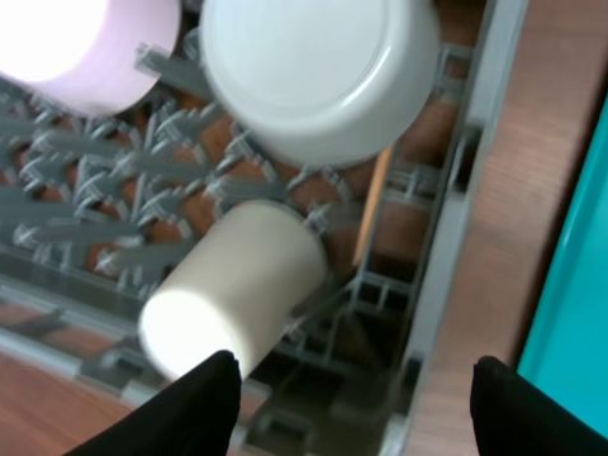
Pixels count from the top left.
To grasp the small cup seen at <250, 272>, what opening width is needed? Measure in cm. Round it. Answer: approximately 7 cm
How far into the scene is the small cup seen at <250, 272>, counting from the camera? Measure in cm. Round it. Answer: approximately 21 cm
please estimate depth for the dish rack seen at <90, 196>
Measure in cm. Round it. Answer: approximately 30 cm
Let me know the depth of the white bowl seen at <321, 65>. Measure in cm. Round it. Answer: approximately 17 cm
